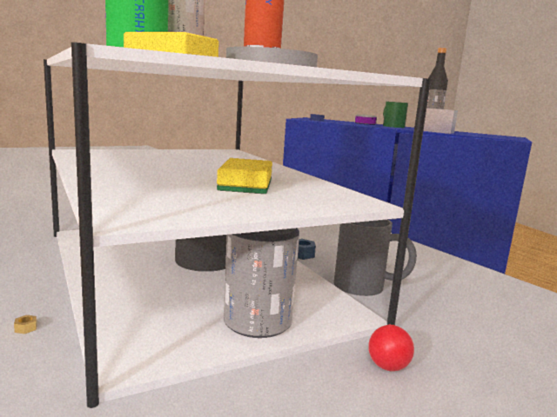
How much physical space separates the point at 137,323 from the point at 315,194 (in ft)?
0.78

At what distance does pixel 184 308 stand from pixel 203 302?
0.085ft

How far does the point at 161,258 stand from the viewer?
0.66 metres

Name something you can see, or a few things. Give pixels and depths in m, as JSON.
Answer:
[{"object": "mug", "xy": [366, 257], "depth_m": 0.584}, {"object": "can", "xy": [260, 281], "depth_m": 0.443}]

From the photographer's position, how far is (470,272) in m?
0.71

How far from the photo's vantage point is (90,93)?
357.1 cm

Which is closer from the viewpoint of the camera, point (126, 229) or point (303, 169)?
point (126, 229)

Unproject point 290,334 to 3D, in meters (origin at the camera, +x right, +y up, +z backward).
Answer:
(0.012, -0.131, -0.475)

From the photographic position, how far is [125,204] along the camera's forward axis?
42.3cm

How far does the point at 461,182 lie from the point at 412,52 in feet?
11.31

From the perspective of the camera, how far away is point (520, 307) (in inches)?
23.51

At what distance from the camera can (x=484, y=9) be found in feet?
14.74

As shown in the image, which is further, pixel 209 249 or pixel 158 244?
pixel 158 244

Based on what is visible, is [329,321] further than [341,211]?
Yes

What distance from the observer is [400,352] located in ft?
1.37

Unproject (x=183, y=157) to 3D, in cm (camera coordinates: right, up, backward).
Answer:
(-14.9, 8.0, -71.4)

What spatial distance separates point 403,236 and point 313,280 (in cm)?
17.3

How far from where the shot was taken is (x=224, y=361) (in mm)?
419
